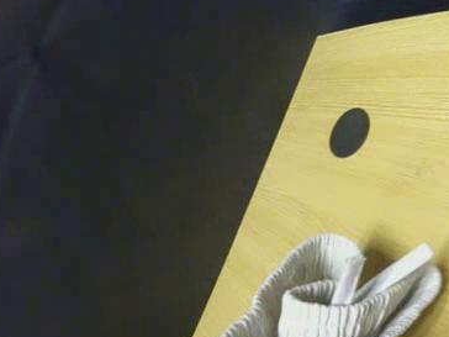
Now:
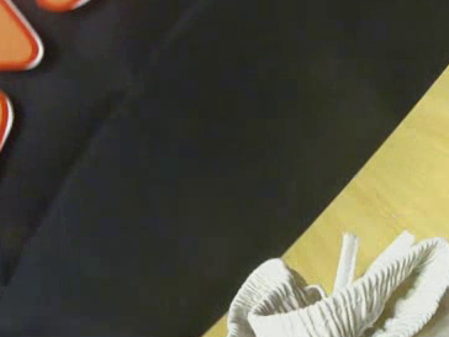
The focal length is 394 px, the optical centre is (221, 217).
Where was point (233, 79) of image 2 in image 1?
[33, 305]
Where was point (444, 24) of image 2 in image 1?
[220, 162]
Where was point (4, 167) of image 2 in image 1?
out of view
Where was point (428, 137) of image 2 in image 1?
[238, 286]
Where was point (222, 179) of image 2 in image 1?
out of view
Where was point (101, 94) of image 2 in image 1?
out of view
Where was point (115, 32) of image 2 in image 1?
out of view
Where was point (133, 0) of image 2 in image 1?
out of view
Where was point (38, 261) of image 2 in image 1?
out of view
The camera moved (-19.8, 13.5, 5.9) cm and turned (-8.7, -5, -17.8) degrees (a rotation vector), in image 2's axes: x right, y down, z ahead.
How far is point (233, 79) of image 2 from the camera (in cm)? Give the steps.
Same point in image 1: (33, 305)
Lens distortion: too large to triangulate
Estimated depth ≈ 35.5 cm
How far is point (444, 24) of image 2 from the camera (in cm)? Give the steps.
Same point in image 1: (220, 162)
Lens distortion: too large to triangulate
Estimated depth ≈ 36.0 cm
